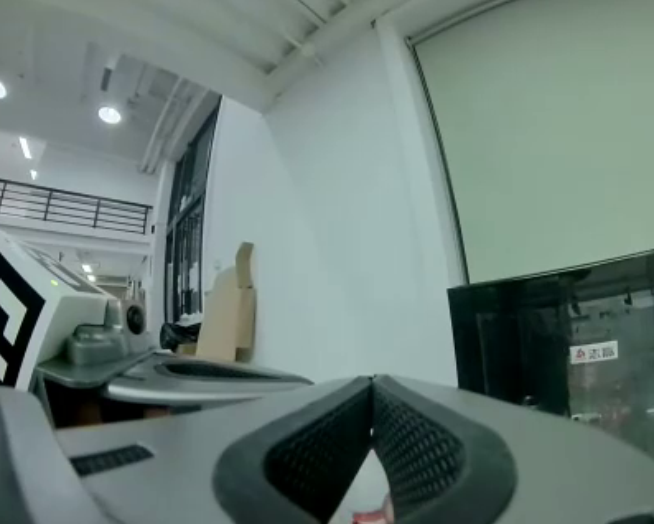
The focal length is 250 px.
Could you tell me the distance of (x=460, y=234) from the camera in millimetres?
955

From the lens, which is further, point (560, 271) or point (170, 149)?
point (170, 149)

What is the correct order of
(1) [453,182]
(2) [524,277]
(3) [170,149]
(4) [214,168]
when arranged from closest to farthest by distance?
(2) [524,277] → (1) [453,182] → (4) [214,168] → (3) [170,149]

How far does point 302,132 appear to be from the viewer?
60.17 inches

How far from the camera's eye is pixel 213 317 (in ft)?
6.44

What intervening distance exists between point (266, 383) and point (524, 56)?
1.54 m

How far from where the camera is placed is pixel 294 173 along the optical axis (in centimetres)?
154.1

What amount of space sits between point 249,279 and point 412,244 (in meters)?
1.23

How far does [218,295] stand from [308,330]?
1.04 m

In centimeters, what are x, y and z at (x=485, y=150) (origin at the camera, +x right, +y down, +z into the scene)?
(68.3, -49.4, 89.2)

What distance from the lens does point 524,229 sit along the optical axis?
77.5cm

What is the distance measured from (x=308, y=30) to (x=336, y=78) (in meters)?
0.56

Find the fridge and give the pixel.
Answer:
[615,355]

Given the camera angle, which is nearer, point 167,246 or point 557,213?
point 557,213

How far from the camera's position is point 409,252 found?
94.5cm

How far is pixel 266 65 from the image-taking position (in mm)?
1663

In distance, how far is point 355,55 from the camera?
1.27 metres

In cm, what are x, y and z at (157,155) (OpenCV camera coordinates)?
(-429.9, -253.8, 547.7)
